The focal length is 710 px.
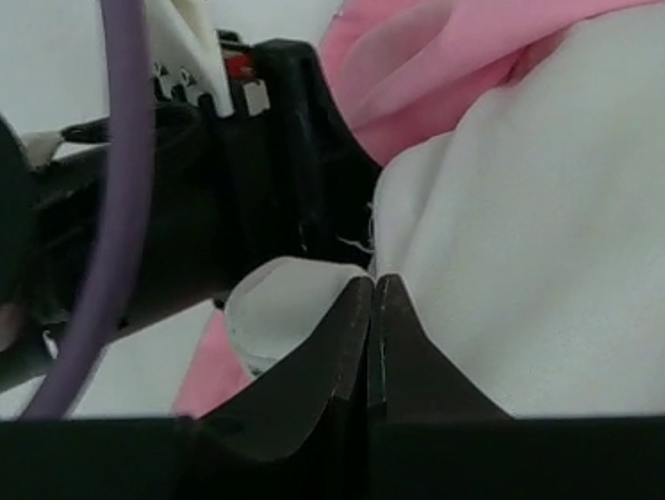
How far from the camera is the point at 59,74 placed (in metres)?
0.45

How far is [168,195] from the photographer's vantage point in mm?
192

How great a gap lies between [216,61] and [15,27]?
32.9 cm

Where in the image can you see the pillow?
(632, 177)

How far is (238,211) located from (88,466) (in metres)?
0.17

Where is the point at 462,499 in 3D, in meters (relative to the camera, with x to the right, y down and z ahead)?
(0.006, 0.011, 0.033)

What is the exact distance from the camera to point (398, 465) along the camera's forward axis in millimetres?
34

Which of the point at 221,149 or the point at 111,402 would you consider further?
the point at 111,402

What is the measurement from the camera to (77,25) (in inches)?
17.72

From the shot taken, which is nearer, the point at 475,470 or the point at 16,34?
the point at 475,470

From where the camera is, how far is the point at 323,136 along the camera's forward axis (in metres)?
0.21

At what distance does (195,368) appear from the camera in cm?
37.1

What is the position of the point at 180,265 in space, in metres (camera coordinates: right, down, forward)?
(-0.040, 0.004, 0.197)

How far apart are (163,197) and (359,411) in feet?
0.39

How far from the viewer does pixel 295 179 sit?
202 millimetres

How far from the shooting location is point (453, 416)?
78 mm

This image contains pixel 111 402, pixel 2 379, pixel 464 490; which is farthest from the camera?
pixel 111 402

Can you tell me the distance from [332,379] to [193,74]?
0.12 metres
